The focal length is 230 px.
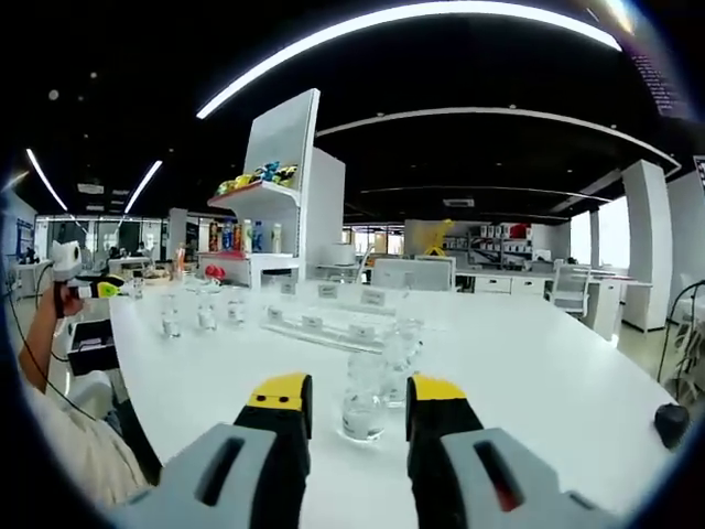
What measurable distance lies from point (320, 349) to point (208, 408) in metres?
0.252

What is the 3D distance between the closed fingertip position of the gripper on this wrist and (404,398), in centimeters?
17.0

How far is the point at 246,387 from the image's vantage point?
0.264 metres

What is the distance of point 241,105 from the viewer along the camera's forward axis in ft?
7.444

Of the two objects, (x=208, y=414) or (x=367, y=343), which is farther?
(x=367, y=343)

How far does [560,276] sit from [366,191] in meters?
4.661

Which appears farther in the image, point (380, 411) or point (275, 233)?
point (275, 233)

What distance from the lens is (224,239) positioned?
118.6cm

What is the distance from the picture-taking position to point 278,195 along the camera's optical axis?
1194 millimetres

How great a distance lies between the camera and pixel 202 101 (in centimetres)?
186.2

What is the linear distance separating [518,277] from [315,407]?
7.978 feet

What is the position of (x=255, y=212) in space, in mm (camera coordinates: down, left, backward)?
(-361, 725, -1432)

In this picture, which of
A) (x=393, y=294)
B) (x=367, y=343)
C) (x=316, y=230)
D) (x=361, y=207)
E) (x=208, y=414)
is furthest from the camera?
(x=361, y=207)

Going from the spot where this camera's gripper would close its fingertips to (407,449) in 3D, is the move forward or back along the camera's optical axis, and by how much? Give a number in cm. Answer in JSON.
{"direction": "forward", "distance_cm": 4.7}

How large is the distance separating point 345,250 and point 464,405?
2993mm

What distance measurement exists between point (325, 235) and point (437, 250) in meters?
1.754

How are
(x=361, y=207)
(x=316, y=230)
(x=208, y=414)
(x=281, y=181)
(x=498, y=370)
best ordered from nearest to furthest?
(x=208, y=414), (x=498, y=370), (x=281, y=181), (x=316, y=230), (x=361, y=207)

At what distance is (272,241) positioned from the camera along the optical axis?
1282 millimetres

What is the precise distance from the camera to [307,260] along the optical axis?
324.5 cm

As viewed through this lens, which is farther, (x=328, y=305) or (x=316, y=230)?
(x=316, y=230)

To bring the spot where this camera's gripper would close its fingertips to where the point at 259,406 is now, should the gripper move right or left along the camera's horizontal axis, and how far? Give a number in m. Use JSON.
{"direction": "left", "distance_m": 0.049}

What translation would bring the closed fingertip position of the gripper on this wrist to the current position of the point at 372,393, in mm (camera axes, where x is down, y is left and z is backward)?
(62, 1, -61)

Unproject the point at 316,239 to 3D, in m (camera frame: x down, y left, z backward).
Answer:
(-0.381, 0.672, -3.404)

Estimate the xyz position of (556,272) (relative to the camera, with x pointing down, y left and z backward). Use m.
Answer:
(0.077, -2.013, -1.777)

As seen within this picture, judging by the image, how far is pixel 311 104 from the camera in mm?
1267

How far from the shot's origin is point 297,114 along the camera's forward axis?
4.319ft

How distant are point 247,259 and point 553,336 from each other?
47.85 inches
